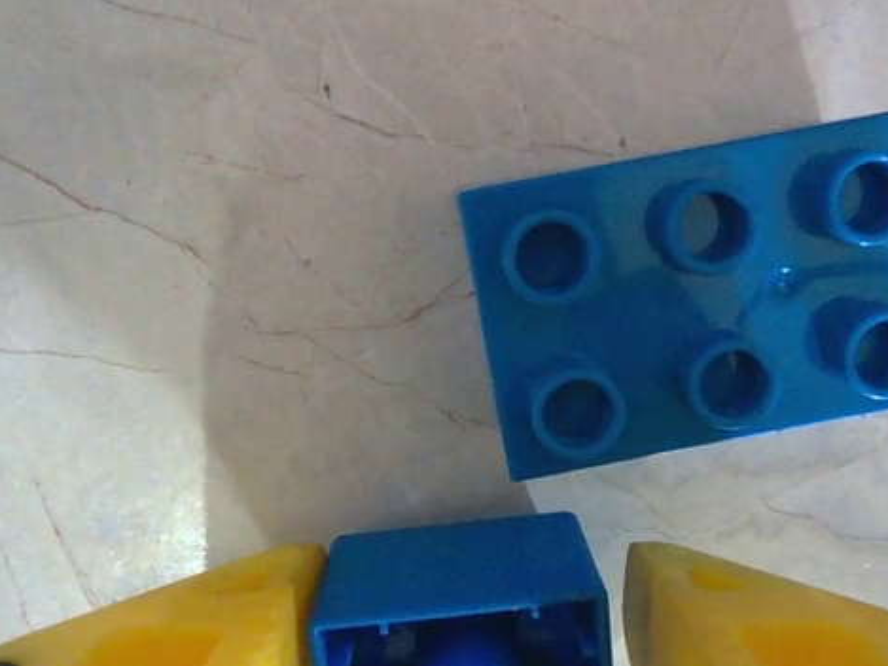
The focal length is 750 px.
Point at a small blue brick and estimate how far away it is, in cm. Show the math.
Position in the image: (462, 612)
Edges: (313, 652), (609, 632)
Apparent size = √((609 − 313)² + (652 − 632)²) = 297 px
Actual size ≈ 3.1 cm
Distance = focal length × actual size ÷ apparent size = 750 × 3.1 ÷ 297 = 7.8 cm
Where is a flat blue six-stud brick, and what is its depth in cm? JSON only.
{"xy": [699, 292], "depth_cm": 7.6}
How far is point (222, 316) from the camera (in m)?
0.094
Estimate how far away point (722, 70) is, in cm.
9.2
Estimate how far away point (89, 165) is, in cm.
9.1
